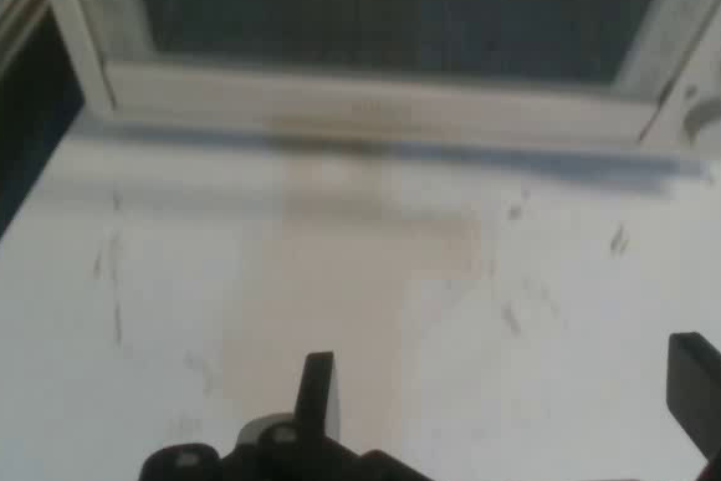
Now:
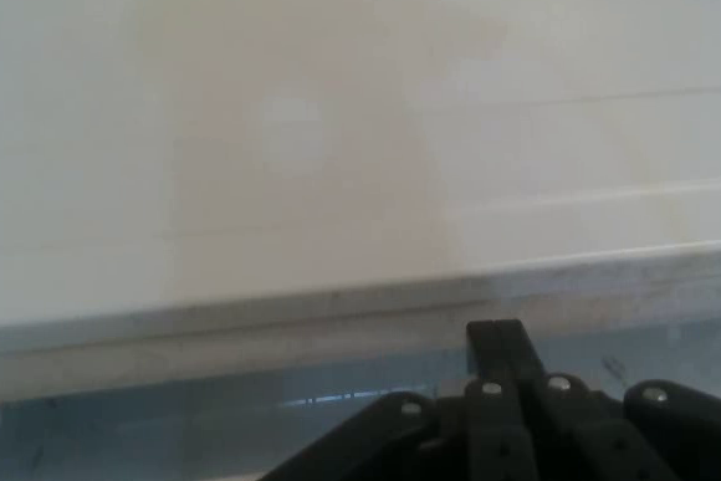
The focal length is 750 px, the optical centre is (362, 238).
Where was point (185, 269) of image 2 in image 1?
out of view
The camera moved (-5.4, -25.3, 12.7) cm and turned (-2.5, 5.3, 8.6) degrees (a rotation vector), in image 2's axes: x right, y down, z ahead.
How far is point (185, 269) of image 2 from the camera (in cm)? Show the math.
Same point in image 1: out of view, so can't triangulate
Depth ≈ 20.3 cm
